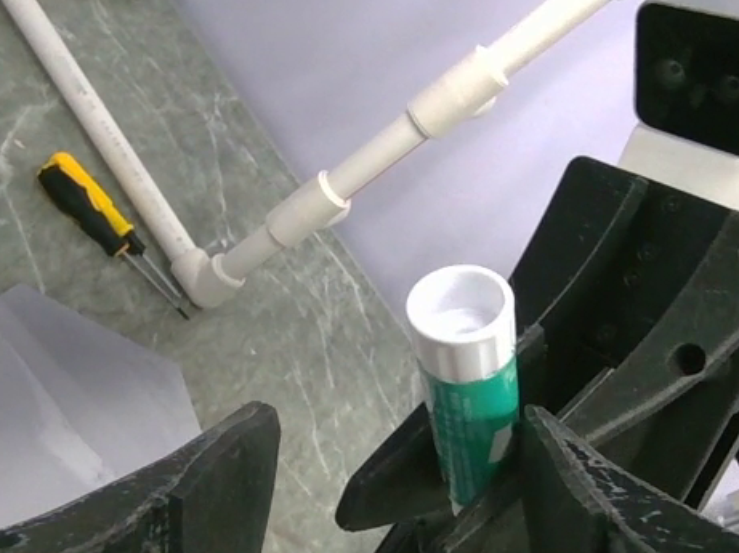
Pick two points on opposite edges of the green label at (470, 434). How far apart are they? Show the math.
Physical size ~ 1.6 cm
Endpoints: (434, 441), (512, 427)
Apparent size = sqrt((512 - 434)**2 + (441 - 427)**2) = 79 px
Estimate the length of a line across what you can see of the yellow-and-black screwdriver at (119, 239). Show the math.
Physical size ~ 15.7 cm
Endpoints: (47, 162), (187, 312)
Apparent size = sqrt((187 - 47)**2 + (312 - 162)**2) = 205 px
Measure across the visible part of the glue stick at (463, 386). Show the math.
Physical size ~ 1.8 cm
Endpoints: (424, 395), (517, 376)
Apparent size = sqrt((517 - 424)**2 + (395 - 376)**2) = 95 px
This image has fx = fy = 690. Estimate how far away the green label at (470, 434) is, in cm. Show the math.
Depth = focal length * physical size / apparent size = 690 * 1.6 / 79 = 14.0 cm
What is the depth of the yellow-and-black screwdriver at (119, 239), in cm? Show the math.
Depth = focal length * physical size / apparent size = 690 * 15.7 / 205 = 52.8 cm
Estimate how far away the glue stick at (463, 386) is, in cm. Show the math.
Depth = focal length * physical size / apparent size = 690 * 1.8 / 95 = 13.1 cm
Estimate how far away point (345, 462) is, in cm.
66.0
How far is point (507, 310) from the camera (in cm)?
12.1
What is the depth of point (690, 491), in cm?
18.9
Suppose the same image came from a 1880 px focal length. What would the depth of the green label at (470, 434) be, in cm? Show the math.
Depth = focal length * physical size / apparent size = 1880 * 1.6 / 79 = 38.1 cm
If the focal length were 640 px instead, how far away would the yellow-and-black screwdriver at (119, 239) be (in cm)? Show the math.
Depth = focal length * physical size / apparent size = 640 * 15.7 / 205 = 49.0 cm
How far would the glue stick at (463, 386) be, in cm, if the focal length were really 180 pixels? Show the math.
Depth = focal length * physical size / apparent size = 180 * 1.8 / 95 = 3.4 cm
